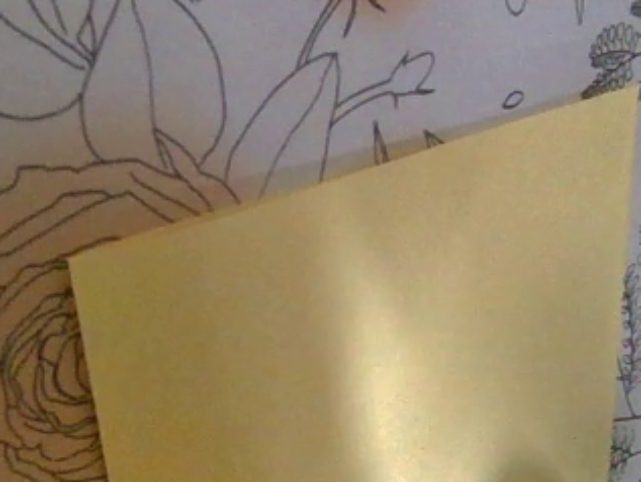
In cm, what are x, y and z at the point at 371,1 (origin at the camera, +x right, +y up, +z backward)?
(0.5, 2.6, -8.9)

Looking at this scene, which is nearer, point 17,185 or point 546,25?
point 17,185

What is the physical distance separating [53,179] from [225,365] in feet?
0.09

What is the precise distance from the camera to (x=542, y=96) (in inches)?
4.49

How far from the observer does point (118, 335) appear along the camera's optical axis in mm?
74

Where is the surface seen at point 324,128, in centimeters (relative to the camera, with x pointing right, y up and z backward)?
(0.0, 1.2, -8.8)

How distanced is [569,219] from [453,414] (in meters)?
0.04

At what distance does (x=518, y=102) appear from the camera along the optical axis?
11.0 centimetres

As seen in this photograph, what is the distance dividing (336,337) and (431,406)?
0.02 m

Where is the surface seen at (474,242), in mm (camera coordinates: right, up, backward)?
(21, 0, -109)

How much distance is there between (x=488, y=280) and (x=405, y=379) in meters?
0.02

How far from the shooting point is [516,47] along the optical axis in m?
0.11

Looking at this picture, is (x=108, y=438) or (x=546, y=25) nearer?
(x=108, y=438)

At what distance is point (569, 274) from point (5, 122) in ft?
0.30

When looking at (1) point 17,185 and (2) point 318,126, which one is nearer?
(1) point 17,185

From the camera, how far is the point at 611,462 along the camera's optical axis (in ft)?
0.50

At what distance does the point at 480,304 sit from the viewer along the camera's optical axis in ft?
0.37

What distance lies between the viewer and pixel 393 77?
0.09 metres

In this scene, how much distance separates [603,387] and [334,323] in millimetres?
71

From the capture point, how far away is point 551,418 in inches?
5.22

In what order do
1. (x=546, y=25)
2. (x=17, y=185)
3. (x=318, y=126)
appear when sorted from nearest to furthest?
1. (x=17, y=185)
2. (x=318, y=126)
3. (x=546, y=25)

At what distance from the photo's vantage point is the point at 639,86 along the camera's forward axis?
0.13m

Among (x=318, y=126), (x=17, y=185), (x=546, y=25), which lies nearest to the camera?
(x=17, y=185)
